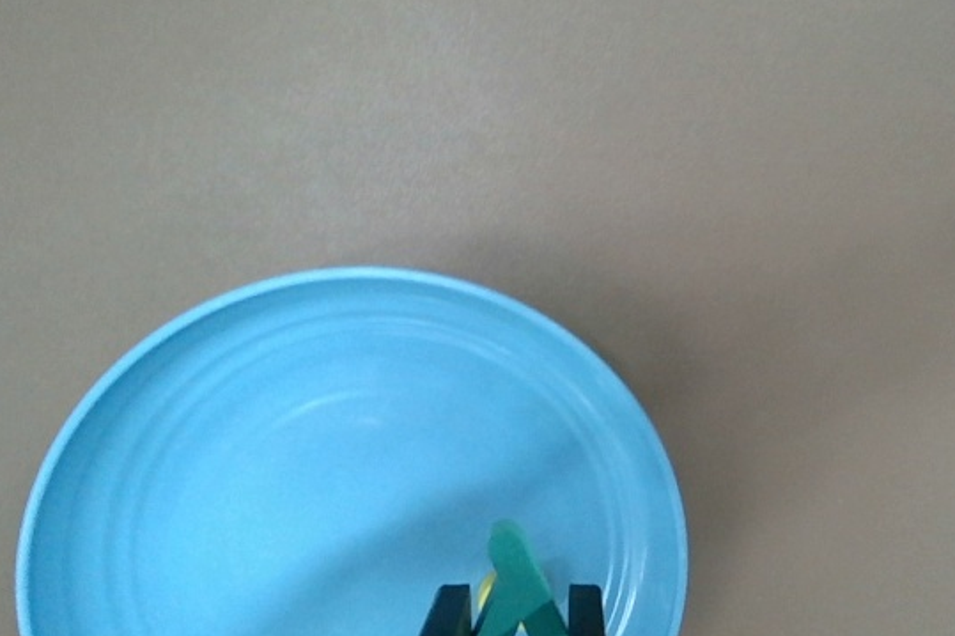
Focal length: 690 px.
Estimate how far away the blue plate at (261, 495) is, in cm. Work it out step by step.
Physical span ≈ 18.6 cm
Edge pixels: (20, 551), (654, 434)
Span in pixels = sqrt((654 - 20)^2 + (551 - 434)^2) = 645 px
Depth = focal length * physical span / span in pixels = 690 * 18.6 / 645 = 19.9 cm
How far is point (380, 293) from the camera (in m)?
0.204
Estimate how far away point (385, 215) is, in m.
0.217
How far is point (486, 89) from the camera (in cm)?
21.6
